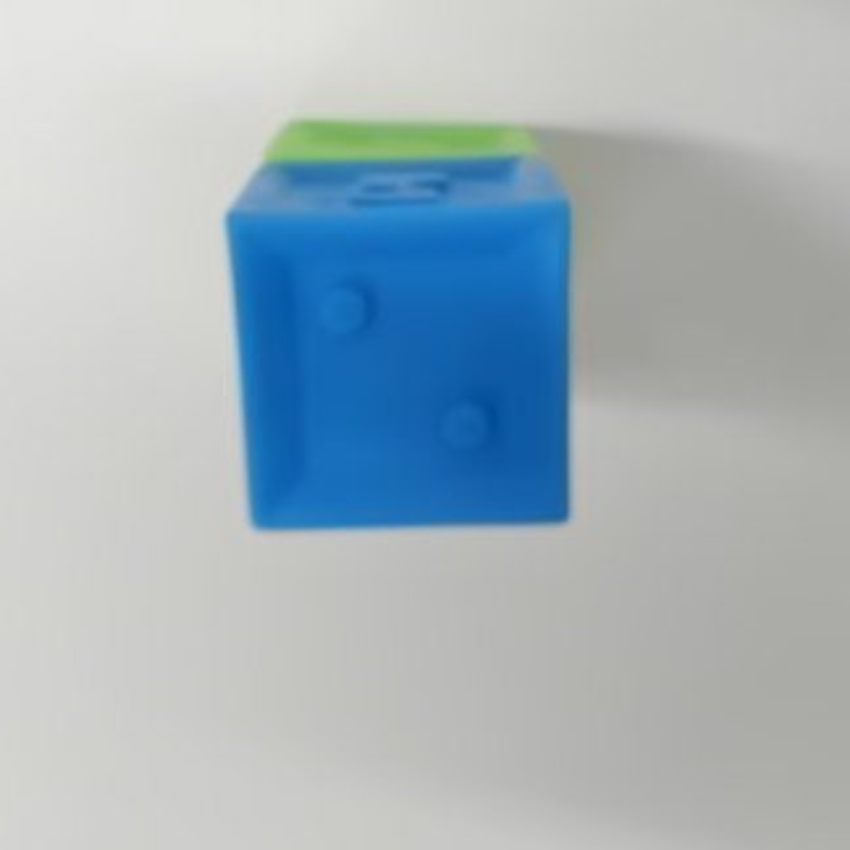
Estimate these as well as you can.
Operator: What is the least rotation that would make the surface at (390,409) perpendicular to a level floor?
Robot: 88°
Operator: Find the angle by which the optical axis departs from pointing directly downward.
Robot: 19°
